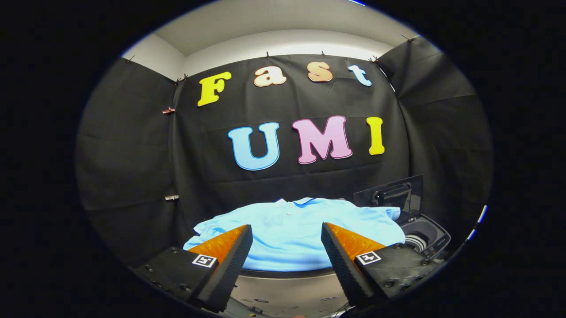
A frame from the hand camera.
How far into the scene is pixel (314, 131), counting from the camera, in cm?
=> It's 85.6 centimetres away.
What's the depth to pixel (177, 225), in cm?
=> Somewhere near 72.5 centimetres.
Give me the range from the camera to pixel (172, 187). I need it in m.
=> The depth is 0.760 metres.
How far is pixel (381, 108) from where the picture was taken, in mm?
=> Its depth is about 843 millimetres.
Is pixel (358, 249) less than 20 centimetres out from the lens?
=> yep
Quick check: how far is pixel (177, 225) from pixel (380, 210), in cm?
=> Just about 114.3 centimetres.
